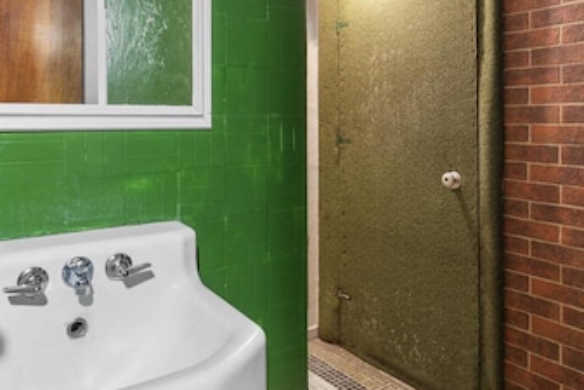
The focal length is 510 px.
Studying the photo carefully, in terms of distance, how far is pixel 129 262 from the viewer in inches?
44.2

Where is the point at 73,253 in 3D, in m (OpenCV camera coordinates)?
(-0.45, 0.12, 1.07)

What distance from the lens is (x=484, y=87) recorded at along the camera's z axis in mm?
2039

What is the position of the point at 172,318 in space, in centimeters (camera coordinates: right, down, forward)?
(-27, 27, 117)

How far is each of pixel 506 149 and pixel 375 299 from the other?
3.36 feet

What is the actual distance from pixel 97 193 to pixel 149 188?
0.40ft

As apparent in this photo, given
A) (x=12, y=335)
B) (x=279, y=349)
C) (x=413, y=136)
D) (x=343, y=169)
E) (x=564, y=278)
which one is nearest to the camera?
(x=12, y=335)

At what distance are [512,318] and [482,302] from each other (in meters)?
0.12

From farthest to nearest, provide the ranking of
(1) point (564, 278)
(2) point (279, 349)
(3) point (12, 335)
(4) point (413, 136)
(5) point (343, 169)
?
(5) point (343, 169) > (4) point (413, 136) > (1) point (564, 278) > (2) point (279, 349) > (3) point (12, 335)

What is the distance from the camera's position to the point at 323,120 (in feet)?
9.38

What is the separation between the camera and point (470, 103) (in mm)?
2087

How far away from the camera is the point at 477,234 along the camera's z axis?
85.2 inches

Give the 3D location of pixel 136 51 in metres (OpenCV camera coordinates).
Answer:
(-0.39, -0.36, 1.21)

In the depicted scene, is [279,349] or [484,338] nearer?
[279,349]

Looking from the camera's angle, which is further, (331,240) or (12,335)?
(331,240)

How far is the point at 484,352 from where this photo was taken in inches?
87.8

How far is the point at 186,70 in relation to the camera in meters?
1.26

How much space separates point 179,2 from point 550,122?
4.73 feet

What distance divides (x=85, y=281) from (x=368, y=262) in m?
1.84

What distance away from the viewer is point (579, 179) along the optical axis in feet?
6.13

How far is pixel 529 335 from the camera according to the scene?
2.12 m

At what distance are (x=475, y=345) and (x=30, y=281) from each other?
1.82 metres

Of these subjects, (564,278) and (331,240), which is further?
(331,240)
